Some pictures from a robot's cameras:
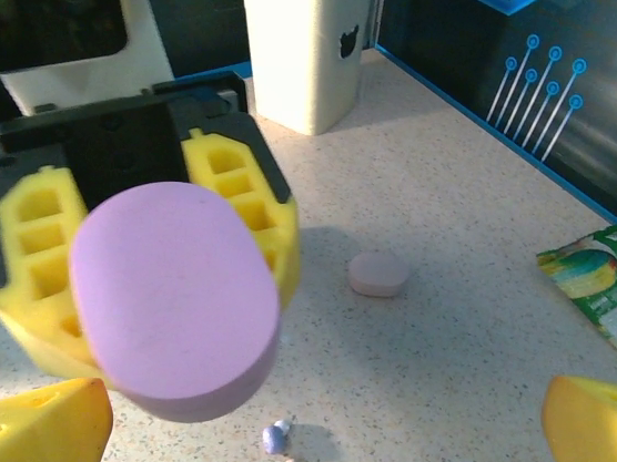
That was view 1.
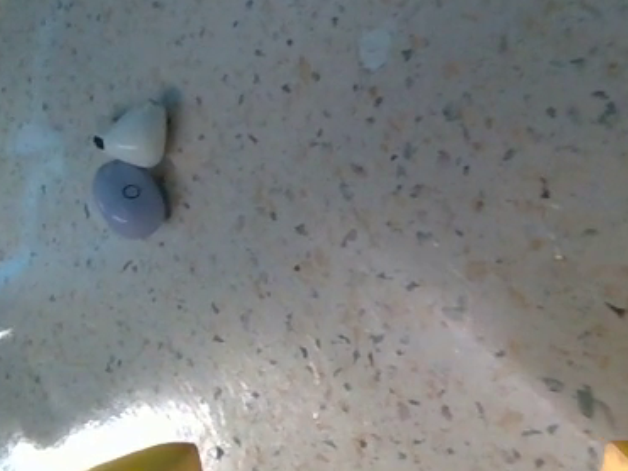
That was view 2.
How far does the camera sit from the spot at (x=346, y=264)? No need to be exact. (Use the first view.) Approximately 18 in.
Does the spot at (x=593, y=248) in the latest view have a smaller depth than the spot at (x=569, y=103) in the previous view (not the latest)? Yes.
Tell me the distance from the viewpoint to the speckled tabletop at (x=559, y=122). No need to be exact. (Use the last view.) Approximately 4 in.
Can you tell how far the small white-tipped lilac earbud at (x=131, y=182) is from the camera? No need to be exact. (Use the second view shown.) Approximately 7 in.
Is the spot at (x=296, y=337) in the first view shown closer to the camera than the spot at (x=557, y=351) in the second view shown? No.
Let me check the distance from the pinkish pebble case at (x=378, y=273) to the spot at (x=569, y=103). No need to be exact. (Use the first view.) Approximately 14 in.
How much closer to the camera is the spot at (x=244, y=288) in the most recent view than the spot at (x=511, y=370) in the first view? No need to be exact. 9 in.
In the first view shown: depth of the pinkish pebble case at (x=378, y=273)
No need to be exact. Approximately 17 in.
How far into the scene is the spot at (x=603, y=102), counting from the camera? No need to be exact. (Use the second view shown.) Approximately 4 in.
